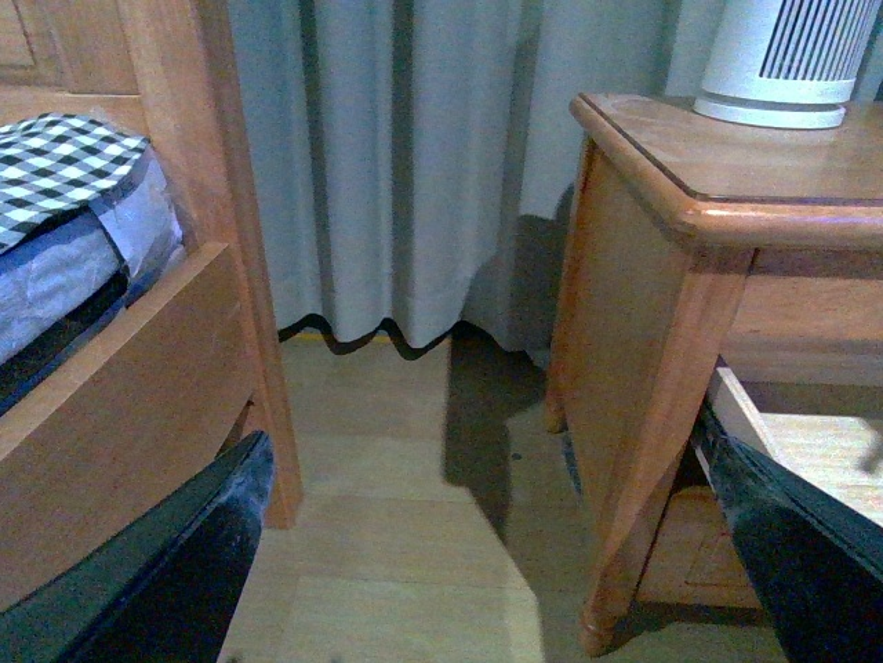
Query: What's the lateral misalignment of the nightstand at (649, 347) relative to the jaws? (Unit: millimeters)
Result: Right 140 millimeters.
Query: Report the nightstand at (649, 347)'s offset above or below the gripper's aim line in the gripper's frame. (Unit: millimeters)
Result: Down 132 millimeters.
